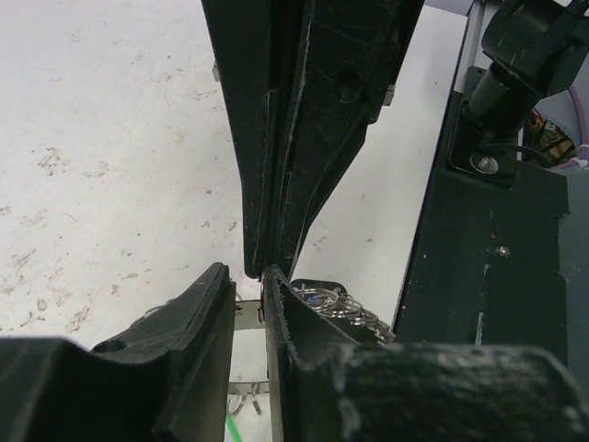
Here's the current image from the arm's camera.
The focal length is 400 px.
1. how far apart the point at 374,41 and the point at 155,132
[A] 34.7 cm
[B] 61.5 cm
[A]
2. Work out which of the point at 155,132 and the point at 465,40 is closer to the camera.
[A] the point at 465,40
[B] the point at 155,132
[B]
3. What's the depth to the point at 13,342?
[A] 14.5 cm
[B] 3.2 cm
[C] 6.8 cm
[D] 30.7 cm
[B]
